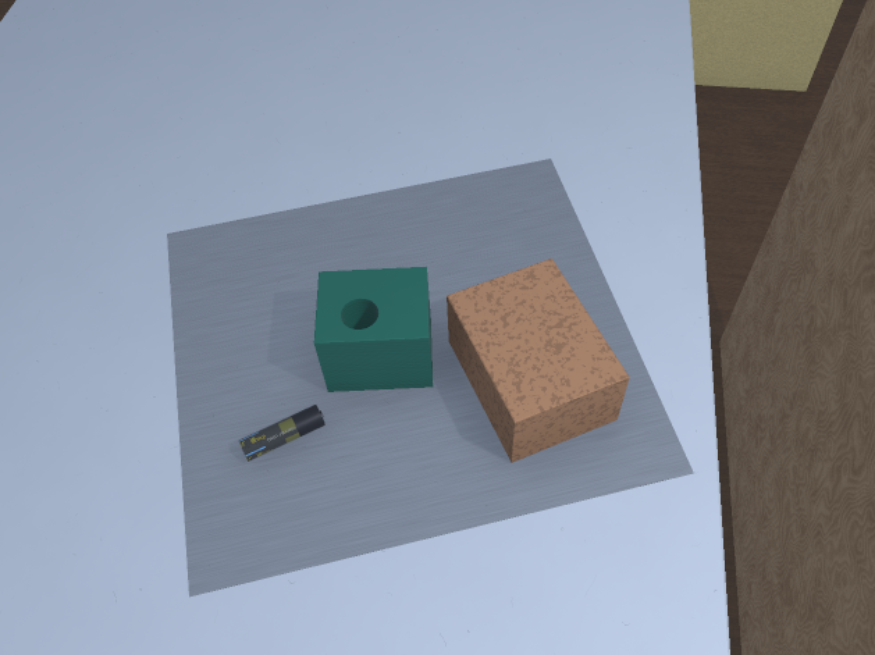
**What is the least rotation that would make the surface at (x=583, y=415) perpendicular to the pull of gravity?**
About 90 degrees

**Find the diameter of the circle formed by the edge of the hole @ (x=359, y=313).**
About 0.029 m

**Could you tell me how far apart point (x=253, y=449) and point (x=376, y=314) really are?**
About 0.139 m

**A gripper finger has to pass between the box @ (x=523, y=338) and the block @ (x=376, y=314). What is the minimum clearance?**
About 0.014 m

